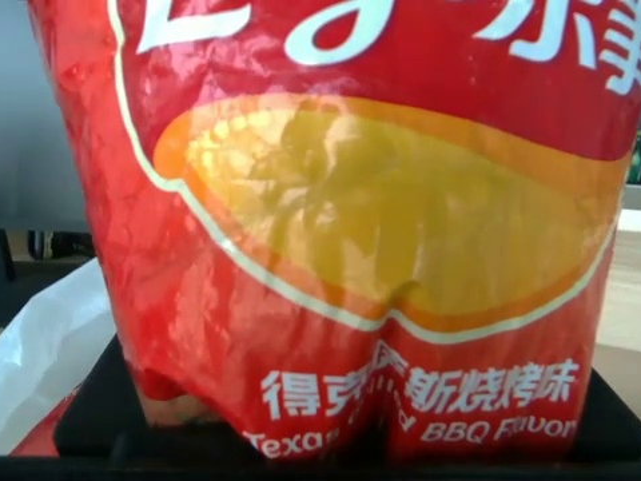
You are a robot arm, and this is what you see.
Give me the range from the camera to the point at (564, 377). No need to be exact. about 0.06 m
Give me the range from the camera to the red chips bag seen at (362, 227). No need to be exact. about 0.05 m
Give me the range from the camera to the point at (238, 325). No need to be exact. about 0.05 m
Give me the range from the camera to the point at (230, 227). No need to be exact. about 0.05 m
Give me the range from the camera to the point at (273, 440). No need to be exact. about 0.06 m
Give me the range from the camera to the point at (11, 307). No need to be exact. about 0.50 m
